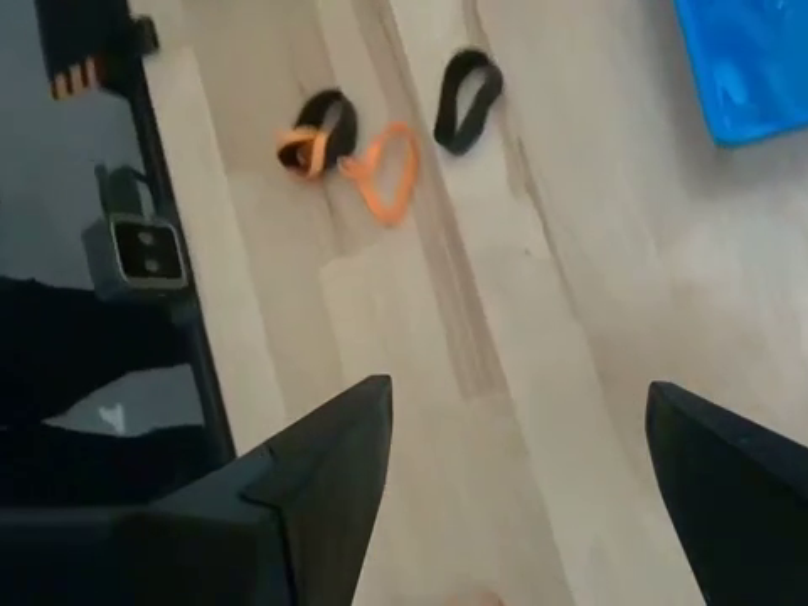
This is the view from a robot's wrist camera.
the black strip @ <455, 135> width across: 2.7 cm
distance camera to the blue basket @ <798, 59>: 25.0 cm
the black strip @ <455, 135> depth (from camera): 28.9 cm
